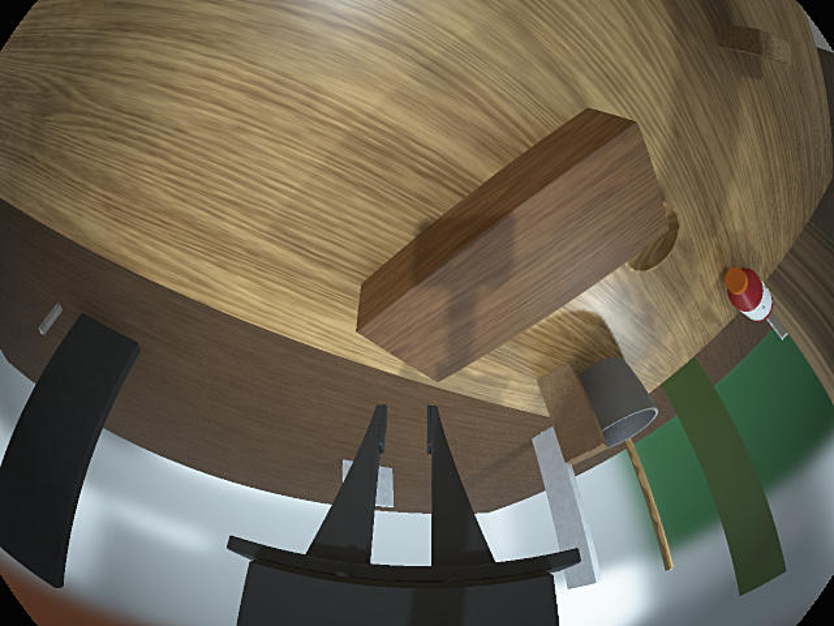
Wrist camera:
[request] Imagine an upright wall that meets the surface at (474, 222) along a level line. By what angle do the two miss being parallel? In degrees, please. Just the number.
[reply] 0
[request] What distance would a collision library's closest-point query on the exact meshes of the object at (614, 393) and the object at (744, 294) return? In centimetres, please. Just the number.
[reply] 15.9
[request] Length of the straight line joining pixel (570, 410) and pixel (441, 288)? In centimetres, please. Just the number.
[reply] 21.7
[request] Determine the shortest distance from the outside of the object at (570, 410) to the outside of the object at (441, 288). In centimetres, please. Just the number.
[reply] 14.7
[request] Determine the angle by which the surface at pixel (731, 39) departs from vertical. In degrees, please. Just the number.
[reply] 1
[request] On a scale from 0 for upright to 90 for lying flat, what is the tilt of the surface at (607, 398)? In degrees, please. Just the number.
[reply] 5
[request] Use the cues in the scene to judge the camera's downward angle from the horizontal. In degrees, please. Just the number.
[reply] 48
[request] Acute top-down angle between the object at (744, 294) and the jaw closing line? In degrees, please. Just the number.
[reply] 17
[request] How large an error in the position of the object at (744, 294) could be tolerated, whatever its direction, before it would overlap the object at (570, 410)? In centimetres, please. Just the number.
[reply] 22.0
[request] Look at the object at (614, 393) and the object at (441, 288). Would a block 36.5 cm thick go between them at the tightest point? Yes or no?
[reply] no
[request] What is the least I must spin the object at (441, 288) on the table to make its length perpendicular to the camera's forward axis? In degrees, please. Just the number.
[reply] 42
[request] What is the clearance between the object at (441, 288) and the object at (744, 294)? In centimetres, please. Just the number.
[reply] 20.8
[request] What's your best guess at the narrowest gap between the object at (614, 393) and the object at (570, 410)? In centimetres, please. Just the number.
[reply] 0.8
